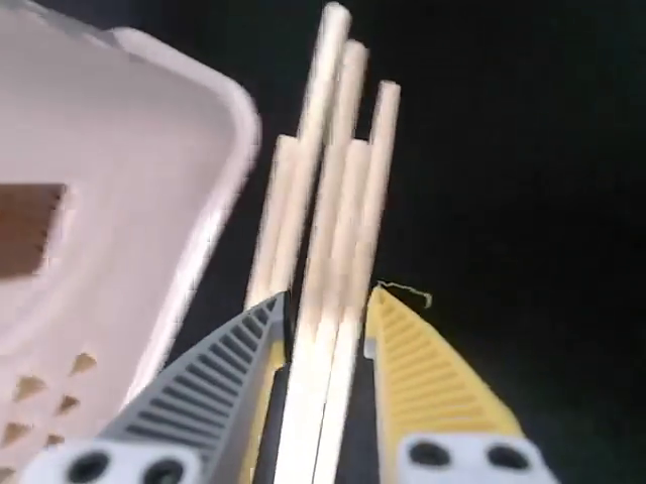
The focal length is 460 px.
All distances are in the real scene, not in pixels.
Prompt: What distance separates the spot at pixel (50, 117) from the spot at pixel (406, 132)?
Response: 136 mm

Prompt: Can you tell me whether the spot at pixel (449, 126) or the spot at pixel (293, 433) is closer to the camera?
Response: the spot at pixel (449, 126)

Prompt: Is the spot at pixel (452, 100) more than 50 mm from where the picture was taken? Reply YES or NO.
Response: YES

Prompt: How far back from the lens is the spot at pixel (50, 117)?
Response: 175 mm

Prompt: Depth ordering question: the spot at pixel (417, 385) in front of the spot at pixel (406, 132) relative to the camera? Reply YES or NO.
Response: YES

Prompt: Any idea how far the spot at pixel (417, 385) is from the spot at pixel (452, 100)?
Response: 72 mm

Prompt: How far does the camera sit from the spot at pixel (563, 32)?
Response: 108 mm

